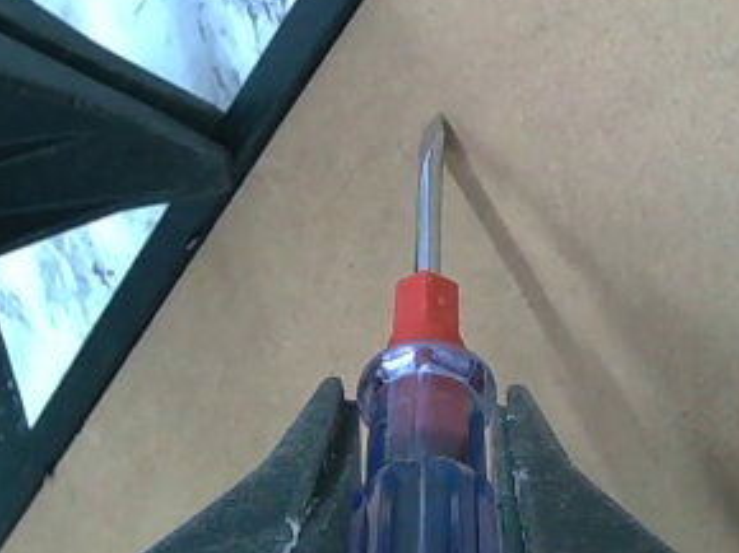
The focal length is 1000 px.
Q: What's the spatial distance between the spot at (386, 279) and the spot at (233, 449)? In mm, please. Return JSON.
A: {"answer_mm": 74}
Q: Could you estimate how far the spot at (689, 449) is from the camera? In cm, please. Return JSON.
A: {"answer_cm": 17}
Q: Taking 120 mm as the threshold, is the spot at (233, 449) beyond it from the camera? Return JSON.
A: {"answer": true}
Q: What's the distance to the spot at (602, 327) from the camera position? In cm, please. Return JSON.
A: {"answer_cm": 19}
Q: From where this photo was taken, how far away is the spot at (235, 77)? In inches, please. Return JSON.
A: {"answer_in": 12}
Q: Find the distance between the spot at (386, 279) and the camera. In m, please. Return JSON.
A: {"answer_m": 0.23}
